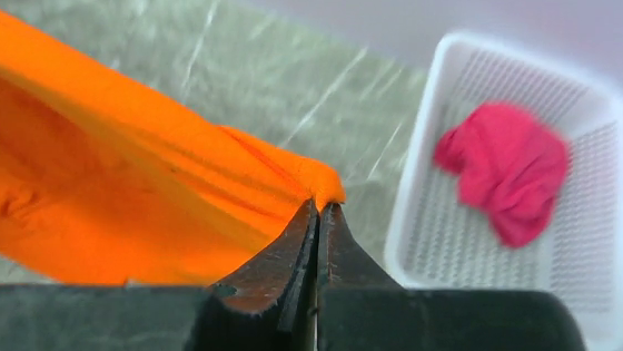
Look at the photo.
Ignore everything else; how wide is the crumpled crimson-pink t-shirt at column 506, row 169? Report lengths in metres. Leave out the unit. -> 0.161
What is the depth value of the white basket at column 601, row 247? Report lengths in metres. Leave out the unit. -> 0.500
